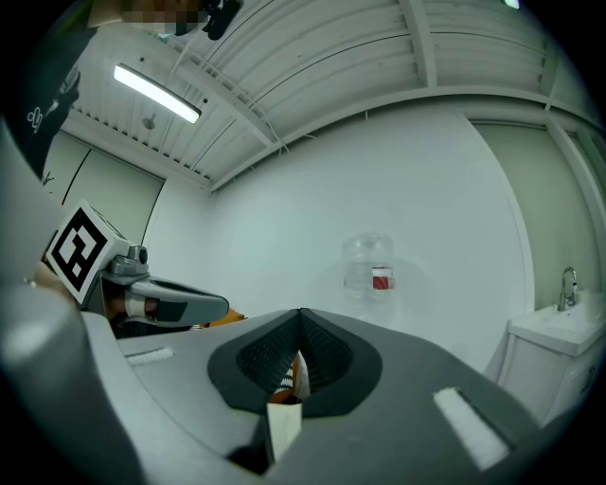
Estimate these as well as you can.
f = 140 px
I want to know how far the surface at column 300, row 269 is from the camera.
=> 1.105 m
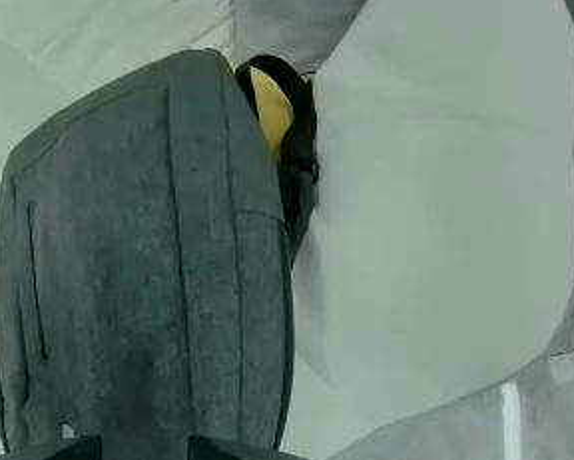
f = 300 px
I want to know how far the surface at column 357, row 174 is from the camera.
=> 0.229 m
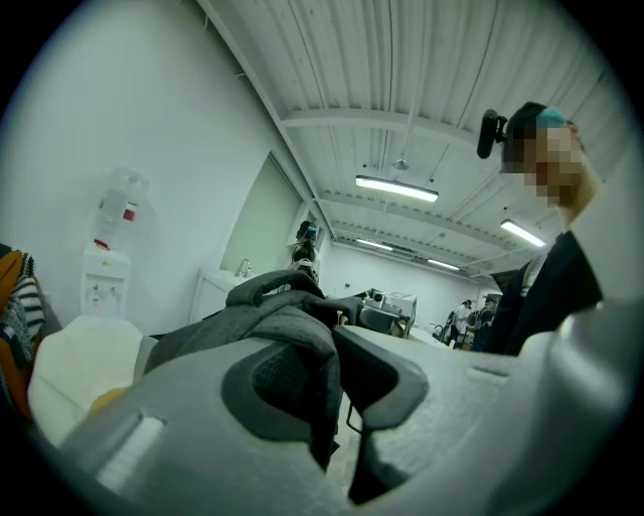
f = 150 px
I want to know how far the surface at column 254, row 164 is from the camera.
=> 1.586 m
